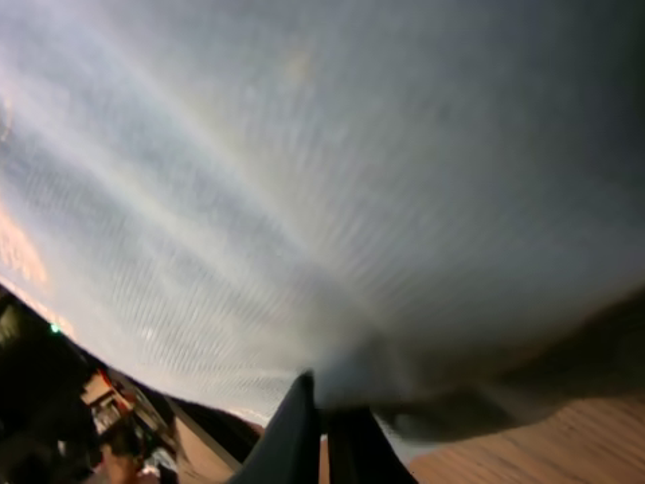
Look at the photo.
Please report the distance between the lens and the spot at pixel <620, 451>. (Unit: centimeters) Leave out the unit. 7.4
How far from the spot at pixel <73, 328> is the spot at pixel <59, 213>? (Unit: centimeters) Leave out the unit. 3.7
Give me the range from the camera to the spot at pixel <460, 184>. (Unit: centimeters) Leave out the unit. 5.2
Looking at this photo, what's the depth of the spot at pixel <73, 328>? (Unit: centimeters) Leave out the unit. 10.2
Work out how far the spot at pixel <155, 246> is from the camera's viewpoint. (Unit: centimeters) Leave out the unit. 7.6
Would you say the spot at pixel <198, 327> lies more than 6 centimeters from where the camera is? yes
